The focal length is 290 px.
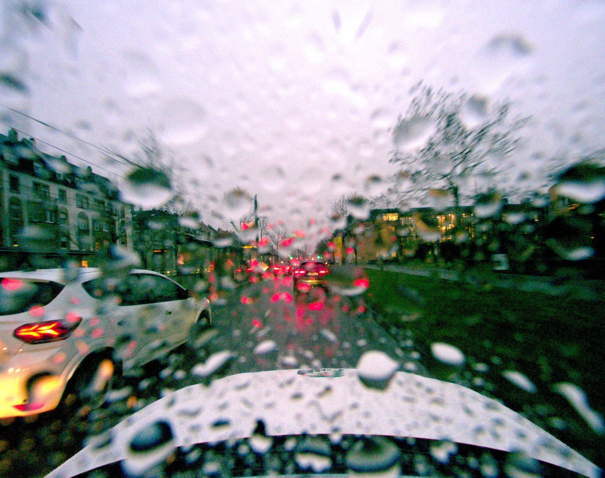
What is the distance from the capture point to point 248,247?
1230 inches

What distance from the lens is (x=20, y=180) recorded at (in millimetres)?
5676

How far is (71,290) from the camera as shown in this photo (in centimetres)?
279

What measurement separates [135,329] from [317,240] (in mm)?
10027

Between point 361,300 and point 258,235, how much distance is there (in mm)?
21318

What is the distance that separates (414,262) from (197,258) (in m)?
34.9

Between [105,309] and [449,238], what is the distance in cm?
4570

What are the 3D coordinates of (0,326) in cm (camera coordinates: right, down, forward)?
(-226, 66, 222)

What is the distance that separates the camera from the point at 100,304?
295 cm

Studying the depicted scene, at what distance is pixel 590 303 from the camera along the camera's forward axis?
645 centimetres

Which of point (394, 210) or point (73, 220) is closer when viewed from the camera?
point (394, 210)

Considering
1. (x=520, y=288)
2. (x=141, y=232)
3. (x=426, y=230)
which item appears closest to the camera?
(x=520, y=288)

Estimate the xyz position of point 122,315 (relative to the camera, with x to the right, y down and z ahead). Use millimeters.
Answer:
(-2069, 878, 3348)

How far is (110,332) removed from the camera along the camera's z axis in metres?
3.11

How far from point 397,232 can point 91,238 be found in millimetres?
54989

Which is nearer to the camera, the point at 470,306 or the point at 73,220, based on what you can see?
the point at 470,306

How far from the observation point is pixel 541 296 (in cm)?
778

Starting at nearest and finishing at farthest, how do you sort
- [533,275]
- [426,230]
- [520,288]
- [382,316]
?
1. [382,316]
2. [520,288]
3. [533,275]
4. [426,230]

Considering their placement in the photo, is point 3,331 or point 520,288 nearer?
point 3,331

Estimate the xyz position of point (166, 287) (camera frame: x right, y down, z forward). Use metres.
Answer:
(-2.05, 0.75, 4.41)

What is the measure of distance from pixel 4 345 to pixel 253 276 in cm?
2341

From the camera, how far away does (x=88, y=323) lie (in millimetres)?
2851

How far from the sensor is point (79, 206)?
4978 cm
